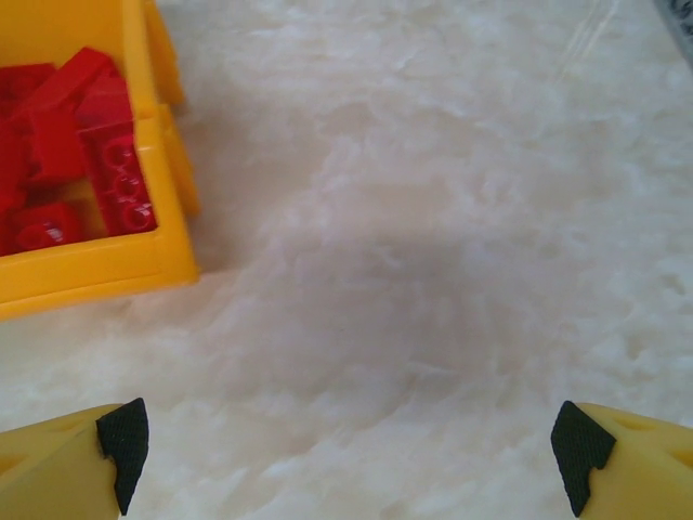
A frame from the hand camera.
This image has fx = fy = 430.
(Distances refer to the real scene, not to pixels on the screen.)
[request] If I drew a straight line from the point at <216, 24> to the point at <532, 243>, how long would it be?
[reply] I'd say 10.8 inches.
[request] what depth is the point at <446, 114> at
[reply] 11.2 inches from the camera.
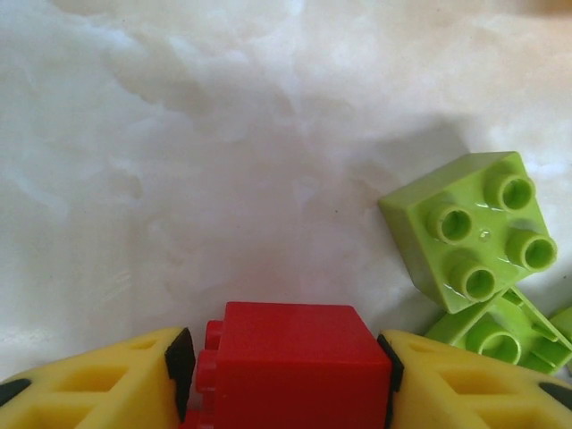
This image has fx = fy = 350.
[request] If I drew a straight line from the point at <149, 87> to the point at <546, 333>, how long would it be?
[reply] I'd say 5.2 inches.
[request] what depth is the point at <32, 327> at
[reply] 4.0 inches from the camera.
